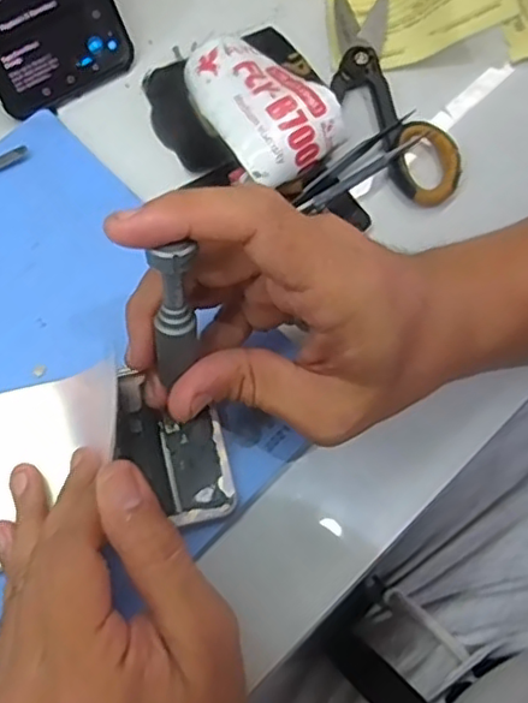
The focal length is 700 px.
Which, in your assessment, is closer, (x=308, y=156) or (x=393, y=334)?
(x=393, y=334)

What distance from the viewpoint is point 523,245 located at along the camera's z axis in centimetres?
31.3

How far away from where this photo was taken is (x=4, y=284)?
1.108 feet

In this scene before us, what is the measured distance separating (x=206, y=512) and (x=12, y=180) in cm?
19.4

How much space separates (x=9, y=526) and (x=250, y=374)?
0.122m

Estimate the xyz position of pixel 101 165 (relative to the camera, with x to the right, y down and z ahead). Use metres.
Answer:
(-0.086, -0.098, 0.357)

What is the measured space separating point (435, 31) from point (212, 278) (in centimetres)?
22.7

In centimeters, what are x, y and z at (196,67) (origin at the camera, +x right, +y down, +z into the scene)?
(-3.6, -14.7, 35.3)

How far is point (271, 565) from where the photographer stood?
0.321m

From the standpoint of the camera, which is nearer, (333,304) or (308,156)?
(333,304)

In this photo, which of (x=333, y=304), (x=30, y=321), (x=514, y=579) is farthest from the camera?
(x=514, y=579)

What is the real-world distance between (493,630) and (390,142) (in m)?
0.308

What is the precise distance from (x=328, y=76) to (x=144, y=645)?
30.2 centimetres

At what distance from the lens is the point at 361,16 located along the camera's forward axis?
0.408m

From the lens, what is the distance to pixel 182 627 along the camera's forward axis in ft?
0.790

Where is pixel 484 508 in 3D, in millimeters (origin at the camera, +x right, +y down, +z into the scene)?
(152, 109, 512)

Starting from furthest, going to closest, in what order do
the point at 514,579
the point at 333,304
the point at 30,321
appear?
the point at 514,579, the point at 30,321, the point at 333,304

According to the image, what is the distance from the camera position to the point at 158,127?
375mm

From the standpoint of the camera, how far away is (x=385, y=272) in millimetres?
249

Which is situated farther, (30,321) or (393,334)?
(30,321)

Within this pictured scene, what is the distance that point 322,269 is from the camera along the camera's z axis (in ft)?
0.759

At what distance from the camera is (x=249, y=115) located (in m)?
0.338

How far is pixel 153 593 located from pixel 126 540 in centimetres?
2.0
